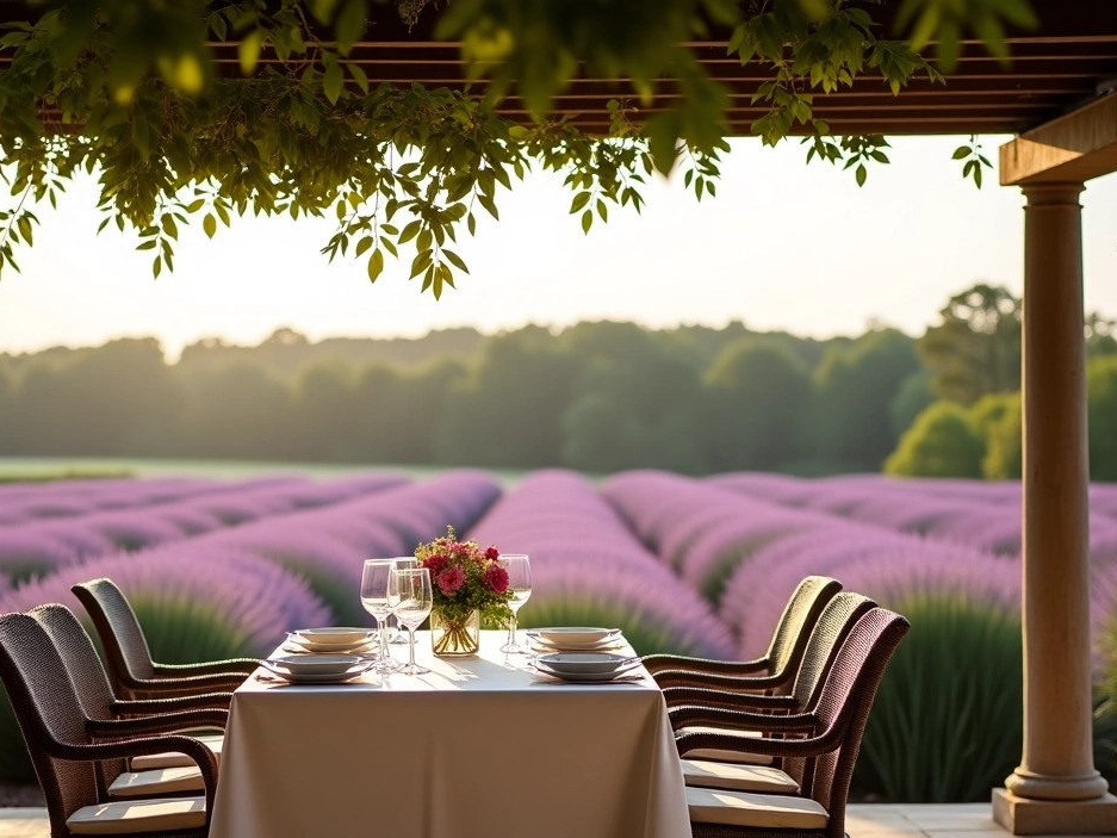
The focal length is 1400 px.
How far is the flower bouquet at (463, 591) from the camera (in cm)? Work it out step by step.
Edges: (450, 525), (450, 655)
Physical span ~ 34.5 cm
Apparent span = 655 - 525 = 130 px
Depth = focal length * physical span / apparent span = 1400 * 34.5 / 130 = 371.5 cm
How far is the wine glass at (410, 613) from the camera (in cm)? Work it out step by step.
Edges: (410, 566), (410, 674)
Physical span ~ 26.5 cm
Apparent span = 674 - 566 = 108 px
Depth = focal length * physical span / apparent span = 1400 * 26.5 / 108 = 343.5 cm
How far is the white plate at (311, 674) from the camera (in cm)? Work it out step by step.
Edges: (261, 668), (374, 665)
Physical span ~ 25.8 cm
Apparent span = sqrt((374 - 261)**2 + (668 - 665)**2) = 113 px
Depth = focal length * physical span / apparent span = 1400 * 25.8 / 113 = 319.6 cm
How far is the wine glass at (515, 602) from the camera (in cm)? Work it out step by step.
Edges: (514, 554), (518, 654)
Physical span ~ 26.7 cm
Apparent span = sqrt((518 - 514)**2 + (654 - 554)**2) = 100 px
Depth = focal length * physical span / apparent span = 1400 * 26.7 / 100 = 373.8 cm
